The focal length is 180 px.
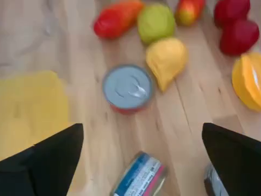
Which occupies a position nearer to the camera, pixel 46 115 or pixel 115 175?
pixel 115 175

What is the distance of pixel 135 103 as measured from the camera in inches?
11.58

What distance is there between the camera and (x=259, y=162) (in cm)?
6.6

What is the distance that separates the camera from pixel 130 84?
30.7cm

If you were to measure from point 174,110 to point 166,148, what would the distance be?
0.069 meters

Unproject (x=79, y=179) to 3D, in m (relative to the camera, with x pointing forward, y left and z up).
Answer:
(0.274, 0.081, -0.129)

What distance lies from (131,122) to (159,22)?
0.618 ft

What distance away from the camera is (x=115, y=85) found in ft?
1.007

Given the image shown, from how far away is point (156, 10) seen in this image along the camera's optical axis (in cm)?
32.6

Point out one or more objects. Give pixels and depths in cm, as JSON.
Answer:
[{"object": "yellow pear-like fruit", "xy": [167, 59], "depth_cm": 30.1}]

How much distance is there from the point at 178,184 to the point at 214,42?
0.294 metres

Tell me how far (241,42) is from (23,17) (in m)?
0.483

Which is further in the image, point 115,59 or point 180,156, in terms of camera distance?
point 115,59

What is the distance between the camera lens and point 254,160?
6.9cm

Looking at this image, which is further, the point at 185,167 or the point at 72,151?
the point at 185,167

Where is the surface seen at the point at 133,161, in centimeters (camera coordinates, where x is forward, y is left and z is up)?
(21.7, -0.4, -7.9)

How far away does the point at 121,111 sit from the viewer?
12.02 inches

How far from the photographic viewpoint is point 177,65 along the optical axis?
30.7 centimetres
